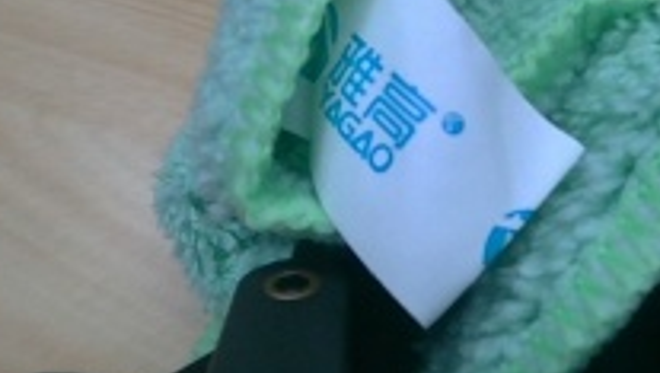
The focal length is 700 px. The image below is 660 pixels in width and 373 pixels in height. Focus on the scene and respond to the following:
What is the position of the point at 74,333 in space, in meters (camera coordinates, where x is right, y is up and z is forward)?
(-0.047, -0.027, 0.141)

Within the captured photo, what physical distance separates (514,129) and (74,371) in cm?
10.1

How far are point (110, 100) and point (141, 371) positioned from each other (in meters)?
0.064

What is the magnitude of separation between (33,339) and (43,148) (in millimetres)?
44

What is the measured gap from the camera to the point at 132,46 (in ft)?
0.565

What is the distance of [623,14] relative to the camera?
7.6 centimetres

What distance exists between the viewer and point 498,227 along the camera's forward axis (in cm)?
7.2

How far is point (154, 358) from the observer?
13.4cm

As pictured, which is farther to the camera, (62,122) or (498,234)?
(62,122)

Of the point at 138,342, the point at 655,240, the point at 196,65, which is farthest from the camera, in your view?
the point at 196,65

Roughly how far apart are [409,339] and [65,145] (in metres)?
0.110

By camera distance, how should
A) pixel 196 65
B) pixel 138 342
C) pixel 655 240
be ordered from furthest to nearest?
pixel 196 65 → pixel 138 342 → pixel 655 240

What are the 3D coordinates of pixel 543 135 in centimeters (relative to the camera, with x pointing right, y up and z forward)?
(2.3, 0.5, 7.1)

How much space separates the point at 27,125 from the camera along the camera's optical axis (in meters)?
0.167

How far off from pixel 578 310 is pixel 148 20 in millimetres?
137

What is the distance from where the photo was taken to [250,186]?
0.266 ft

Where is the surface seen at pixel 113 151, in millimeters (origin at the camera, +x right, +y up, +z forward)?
(-46, 8, 159)

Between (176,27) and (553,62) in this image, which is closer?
(553,62)

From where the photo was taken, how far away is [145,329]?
0.137 meters

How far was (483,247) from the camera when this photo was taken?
7.3 cm

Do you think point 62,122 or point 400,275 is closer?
point 400,275

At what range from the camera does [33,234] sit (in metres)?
0.153
